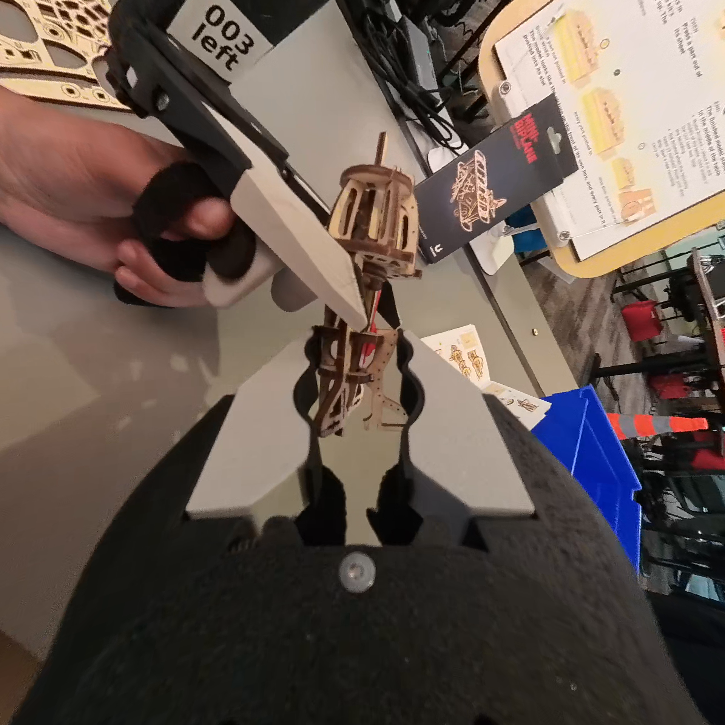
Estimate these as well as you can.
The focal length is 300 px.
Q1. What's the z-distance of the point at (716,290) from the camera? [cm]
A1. 333.2 cm

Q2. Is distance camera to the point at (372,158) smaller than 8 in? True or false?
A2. False

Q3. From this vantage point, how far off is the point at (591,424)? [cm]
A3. 46.3 cm

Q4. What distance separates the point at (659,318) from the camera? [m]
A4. 3.665 m

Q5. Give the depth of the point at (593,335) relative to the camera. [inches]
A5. 112.7 in

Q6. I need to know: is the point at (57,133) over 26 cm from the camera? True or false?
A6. False

